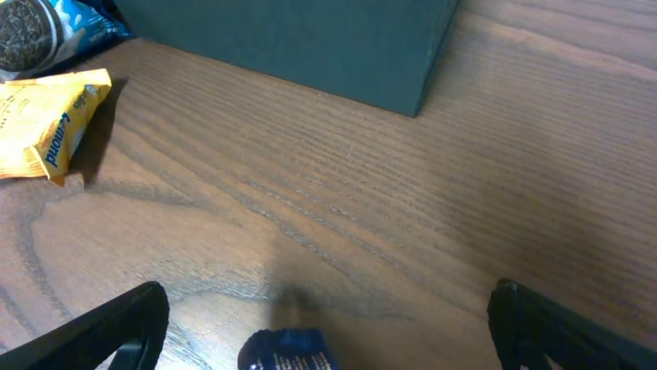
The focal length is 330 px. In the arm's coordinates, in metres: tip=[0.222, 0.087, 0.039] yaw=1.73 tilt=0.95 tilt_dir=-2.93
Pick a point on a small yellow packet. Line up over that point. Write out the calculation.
Small yellow packet: pixel (48, 104)
Going straight down, the gripper lands at: (333, 327)
Error right in the image ≈ -0.150 m
Error up in the image ≈ 0.106 m
Image right, in the arm's axes = (cos(yaw), sin(yaw)) = (cos(1.73), sin(1.73)) = (-0.159, 0.987)
Image up, in the arm's axes = (-sin(yaw), cos(yaw)) = (-0.987, -0.159)
Move = error right · image right + error up · image up = -0.150 · (-0.159, 0.987) + 0.106 · (-0.987, -0.159) = (-0.081, -0.165) m
New position = tip + move = (0.222, 0.087) + (-0.081, -0.165) = (0.141, -0.078) m
Length of the move = √((-0.081)² + (-0.165)²) = 0.184 m
Lined up before moving (within 0.02 m)? 0.184 ≥ 0.02, so no
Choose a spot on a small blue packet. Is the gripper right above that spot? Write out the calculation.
Small blue packet: pixel (288, 348)
Going straight down, the gripper lands at: (333, 327)
Error right in the image ≈ -0.015 m
Error up in the image ≈ -0.010 m
Image right, in the arm's axes = (cos(yaw), sin(yaw)) = (cos(1.73), sin(1.73)) = (-0.159, 0.987)
Image up, in the arm's axes = (-sin(yaw), cos(yaw)) = (-0.987, -0.159)
Move = error right · image right + error up · image up = -0.015 · (-0.159, 0.987) + (-0.010) · (-0.987, -0.159) = (0.012, -0.013) m
New position = tip + move = (0.222, 0.087) + (0.012, -0.013) = (0.234, 0.074) m
Length of the move = √(0.012² + (-0.013)²) = 0.018 m
Lined up (within 0.02 m)? 0.018 < 0.02, so yes
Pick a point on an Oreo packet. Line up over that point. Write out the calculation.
Oreo packet: pixel (53, 30)
Going straight down, the gripper lands at: (333, 327)
Error right in the image ≈ -0.168 m
Error up in the image ≈ 0.163 m
Image right, in the arm's axes = (cos(yaw), sin(yaw)) = (cos(1.73), sin(1.73)) = (-0.159, 0.987)
Image up, in the arm's axes = (-sin(yaw), cos(yaw)) = (-0.987, -0.159)
Move = error right · image right + error up · image up = -0.168 · (-0.159, 0.987) + 0.163 · (-0.987, -0.159) = (-0.134, -0.192) m
New position = tip + move = (0.222, 0.087) + (-0.134, -0.192) = (0.088, -0.105) m
Length of the move = √((-0.134)² + (-0.192)²) = 0.234 m
Lined up before moving (within 0.02 m)? 0.234 ≥ 0.02, so no
